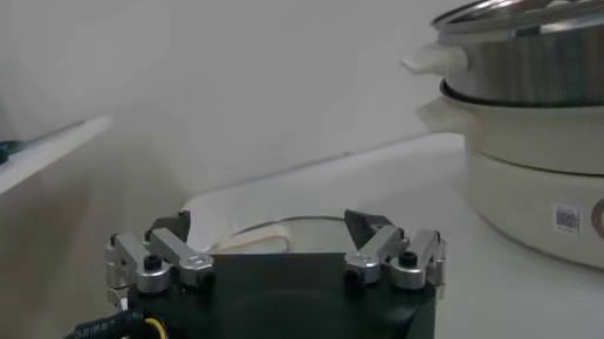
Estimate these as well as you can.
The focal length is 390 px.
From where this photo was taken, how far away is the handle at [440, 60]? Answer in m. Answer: 0.345 m
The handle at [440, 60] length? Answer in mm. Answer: 58 mm
